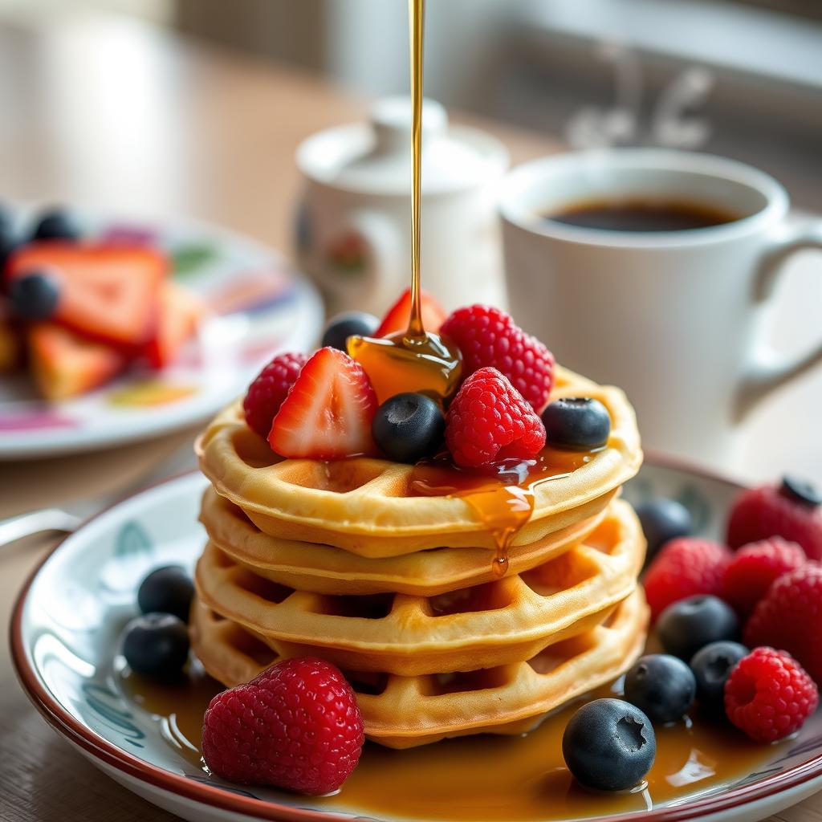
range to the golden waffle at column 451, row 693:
38.6 cm
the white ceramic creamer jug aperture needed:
7.2 cm
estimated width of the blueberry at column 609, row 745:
1.8 cm
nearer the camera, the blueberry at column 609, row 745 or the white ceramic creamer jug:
the blueberry
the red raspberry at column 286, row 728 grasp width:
2.6 cm
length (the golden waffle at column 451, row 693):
9.0 cm
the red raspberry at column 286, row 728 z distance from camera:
36.4 cm
